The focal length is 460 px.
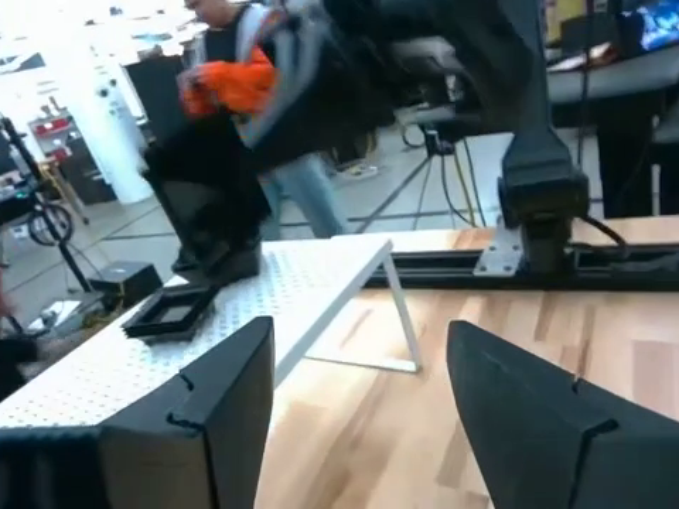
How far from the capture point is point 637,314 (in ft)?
1.525

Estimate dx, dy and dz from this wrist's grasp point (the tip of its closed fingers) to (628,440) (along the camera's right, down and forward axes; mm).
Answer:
(29, 2, -54)

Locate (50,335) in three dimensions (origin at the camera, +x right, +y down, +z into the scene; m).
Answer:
(-1.790, 0.502, 2.748)

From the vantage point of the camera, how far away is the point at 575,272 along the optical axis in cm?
52.8

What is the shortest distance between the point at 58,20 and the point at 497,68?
5672 millimetres

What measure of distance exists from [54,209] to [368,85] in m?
3.411

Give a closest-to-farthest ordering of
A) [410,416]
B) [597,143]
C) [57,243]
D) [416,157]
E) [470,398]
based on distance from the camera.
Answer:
[470,398] → [410,416] → [597,143] → [57,243] → [416,157]

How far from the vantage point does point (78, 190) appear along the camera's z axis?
495.4cm

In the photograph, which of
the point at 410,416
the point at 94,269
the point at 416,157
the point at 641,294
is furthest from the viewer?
the point at 416,157

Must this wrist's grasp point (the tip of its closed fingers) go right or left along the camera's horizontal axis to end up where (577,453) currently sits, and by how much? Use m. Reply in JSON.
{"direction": "right", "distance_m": 0.026}

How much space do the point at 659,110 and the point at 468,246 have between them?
0.368 m

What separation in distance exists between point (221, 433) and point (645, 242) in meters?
0.627

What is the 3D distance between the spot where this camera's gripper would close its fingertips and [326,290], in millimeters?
261

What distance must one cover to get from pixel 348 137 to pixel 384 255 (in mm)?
203

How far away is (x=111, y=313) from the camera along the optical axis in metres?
3.040

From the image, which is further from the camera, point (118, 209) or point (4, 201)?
point (118, 209)

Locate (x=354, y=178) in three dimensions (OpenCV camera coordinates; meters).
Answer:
(0.130, -0.686, 4.176)

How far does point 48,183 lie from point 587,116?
10.503 ft

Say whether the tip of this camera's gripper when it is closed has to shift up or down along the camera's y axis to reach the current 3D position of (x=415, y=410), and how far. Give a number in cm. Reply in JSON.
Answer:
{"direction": "down", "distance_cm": 12.9}

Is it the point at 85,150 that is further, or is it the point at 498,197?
the point at 85,150

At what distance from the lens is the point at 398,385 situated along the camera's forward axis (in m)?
0.473

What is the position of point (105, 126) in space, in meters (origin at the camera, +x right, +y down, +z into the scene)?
(-2.573, -1.407, 4.928)

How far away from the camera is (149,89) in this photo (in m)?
4.938

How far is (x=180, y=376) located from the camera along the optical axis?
7.3 cm

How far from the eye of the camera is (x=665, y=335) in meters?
0.430

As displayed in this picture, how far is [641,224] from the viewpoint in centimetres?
60.0

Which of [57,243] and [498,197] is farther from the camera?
[57,243]
